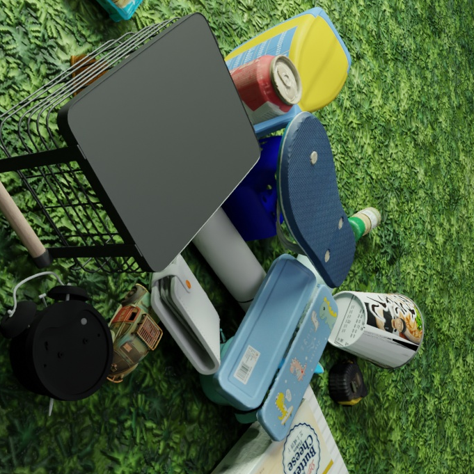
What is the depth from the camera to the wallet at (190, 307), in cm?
71.6
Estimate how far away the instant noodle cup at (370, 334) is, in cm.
99.4
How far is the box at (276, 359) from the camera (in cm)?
76.5
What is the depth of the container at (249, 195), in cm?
83.2
